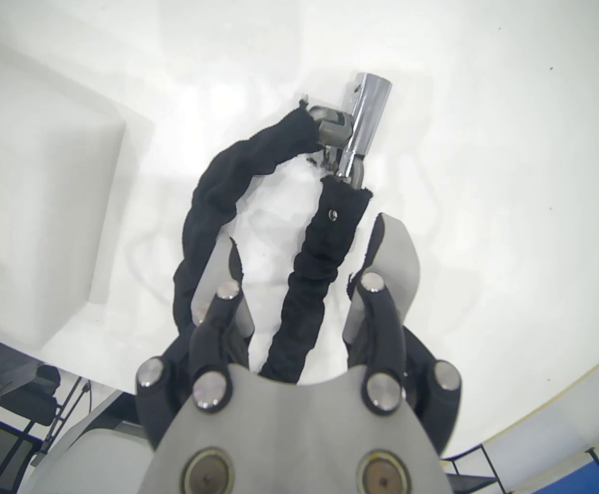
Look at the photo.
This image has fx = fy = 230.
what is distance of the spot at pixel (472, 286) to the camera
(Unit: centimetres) Estimated at 17.8cm.
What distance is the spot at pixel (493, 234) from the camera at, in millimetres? Depth: 155mm.
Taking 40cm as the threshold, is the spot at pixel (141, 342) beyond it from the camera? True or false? false
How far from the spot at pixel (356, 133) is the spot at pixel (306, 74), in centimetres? Roughly 4.0cm in a straight line.
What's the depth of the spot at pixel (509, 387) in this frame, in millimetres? The spot at pixel (509, 387) sits about 251mm away.
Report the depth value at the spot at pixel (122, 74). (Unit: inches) It's 4.2in away.
